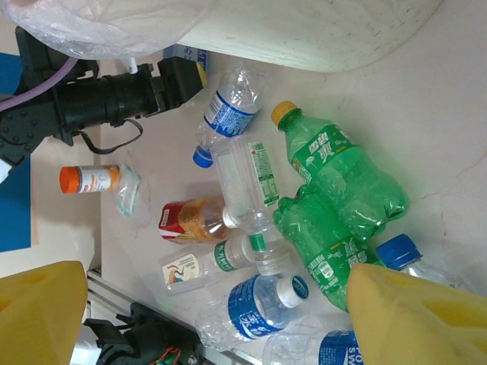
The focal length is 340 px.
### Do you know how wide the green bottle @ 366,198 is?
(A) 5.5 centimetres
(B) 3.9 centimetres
(A)

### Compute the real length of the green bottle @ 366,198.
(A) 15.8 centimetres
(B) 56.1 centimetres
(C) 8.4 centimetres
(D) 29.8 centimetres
(A)

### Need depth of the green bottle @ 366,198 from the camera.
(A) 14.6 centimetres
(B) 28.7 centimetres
(B)

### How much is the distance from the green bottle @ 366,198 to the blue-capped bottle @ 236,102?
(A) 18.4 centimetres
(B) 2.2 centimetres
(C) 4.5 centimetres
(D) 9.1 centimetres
(A)

